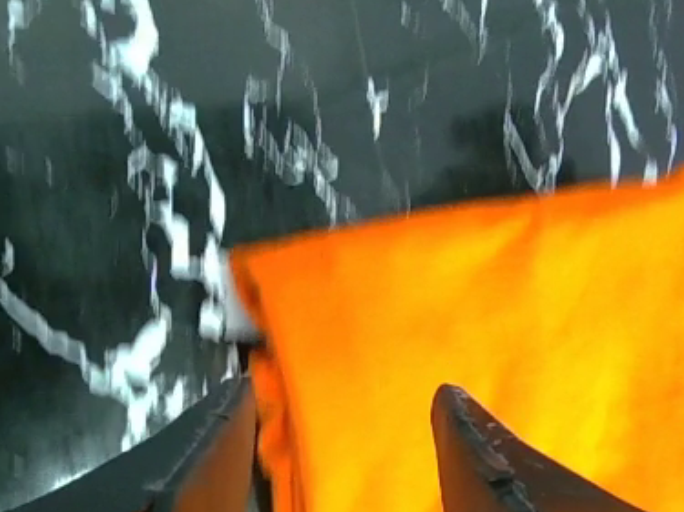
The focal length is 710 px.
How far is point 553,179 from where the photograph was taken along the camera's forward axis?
0.294 m

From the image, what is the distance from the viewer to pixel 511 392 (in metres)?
0.242

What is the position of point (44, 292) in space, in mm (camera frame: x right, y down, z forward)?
(-77, 10, 184)

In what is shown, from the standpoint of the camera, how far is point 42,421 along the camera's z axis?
0.183 meters

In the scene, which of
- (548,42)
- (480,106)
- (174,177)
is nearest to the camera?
(174,177)

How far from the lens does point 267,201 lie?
22.1cm

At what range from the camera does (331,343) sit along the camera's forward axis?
0.679ft

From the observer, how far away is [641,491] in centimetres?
26.6

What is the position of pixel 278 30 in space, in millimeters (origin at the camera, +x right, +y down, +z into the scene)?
(-20, -69, 225)

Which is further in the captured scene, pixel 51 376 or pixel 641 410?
pixel 641 410

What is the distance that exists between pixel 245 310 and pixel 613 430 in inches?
5.93

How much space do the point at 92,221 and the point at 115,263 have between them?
13mm

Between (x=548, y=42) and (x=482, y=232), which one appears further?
(x=548, y=42)

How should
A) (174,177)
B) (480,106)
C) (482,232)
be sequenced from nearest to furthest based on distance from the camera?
1. (174,177)
2. (482,232)
3. (480,106)

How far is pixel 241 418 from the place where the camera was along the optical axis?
13.2 centimetres

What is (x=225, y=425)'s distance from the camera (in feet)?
0.380

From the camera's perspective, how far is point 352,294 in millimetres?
215

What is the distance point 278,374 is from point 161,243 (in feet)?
0.163

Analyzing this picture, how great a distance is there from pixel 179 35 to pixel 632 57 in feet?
0.701

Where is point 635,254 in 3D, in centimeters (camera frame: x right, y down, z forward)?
(11.6, -0.1, 28.0)

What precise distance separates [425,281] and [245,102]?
3.12 inches

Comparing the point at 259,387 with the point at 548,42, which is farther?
the point at 548,42

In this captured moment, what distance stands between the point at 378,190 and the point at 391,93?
0.034 m
